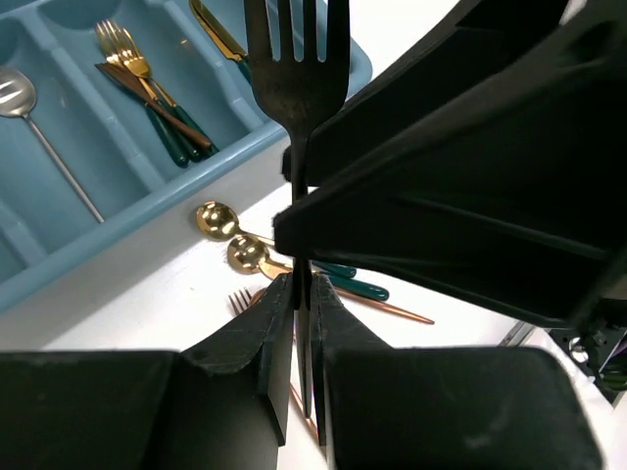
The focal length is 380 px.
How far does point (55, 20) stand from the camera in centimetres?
40.9

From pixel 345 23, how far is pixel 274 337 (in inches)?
3.44

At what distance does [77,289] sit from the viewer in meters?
0.378

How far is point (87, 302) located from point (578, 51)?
1.390ft

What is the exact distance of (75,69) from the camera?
357 mm

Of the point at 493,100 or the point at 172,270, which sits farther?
the point at 172,270

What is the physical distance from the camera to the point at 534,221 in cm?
8.6

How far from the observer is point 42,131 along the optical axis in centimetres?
40.3

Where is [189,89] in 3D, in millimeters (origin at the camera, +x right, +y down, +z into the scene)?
(-148, -176, 444)

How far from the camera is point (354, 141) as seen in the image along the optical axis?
0.126m

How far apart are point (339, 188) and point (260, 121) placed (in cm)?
34.2

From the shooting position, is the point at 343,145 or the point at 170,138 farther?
the point at 170,138

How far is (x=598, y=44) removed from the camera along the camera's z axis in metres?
0.065

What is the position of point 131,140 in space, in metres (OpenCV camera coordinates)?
(-0.177, -0.096, 0.365)

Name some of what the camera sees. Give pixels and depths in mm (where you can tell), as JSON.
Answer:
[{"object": "dark fork", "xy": [297, 88], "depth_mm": 106}, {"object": "copper fork", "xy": [243, 299]}, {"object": "gold knife", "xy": [218, 27], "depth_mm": 480}]

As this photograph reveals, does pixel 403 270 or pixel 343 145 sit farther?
pixel 343 145

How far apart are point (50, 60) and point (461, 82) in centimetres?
42.3

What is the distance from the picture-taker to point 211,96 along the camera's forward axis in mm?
426
